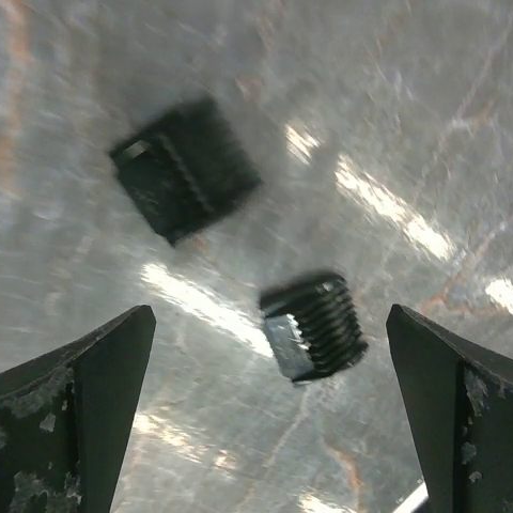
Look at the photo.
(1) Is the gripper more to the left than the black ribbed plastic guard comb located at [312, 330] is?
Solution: yes
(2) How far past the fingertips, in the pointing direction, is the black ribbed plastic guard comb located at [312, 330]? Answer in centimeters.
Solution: 2.1
